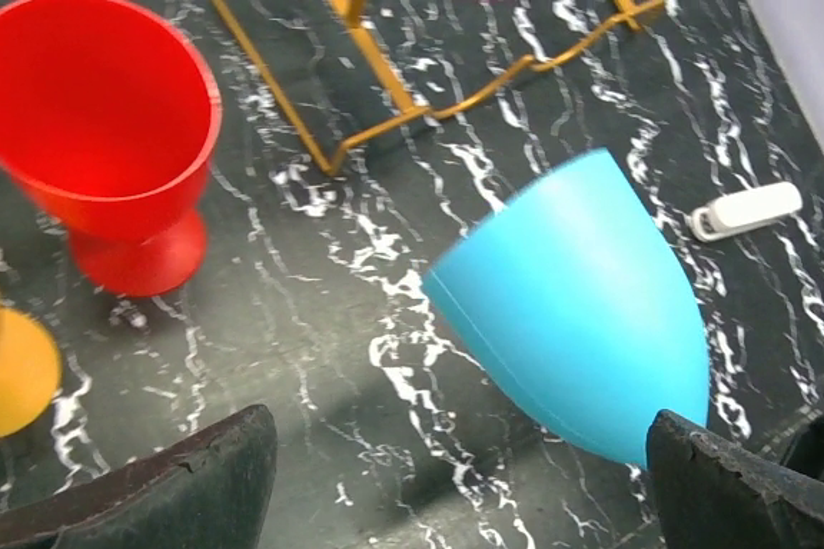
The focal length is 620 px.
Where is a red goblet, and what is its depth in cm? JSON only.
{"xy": [86, 93], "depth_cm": 27.0}
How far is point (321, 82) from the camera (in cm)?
44.4
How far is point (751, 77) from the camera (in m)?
0.625
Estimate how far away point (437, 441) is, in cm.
42.6
